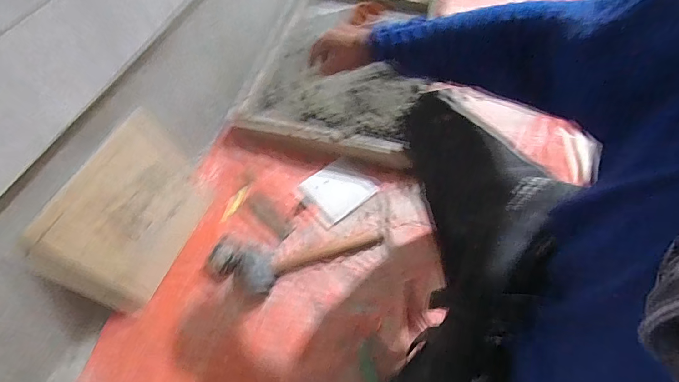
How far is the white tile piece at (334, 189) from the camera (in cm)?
93.6
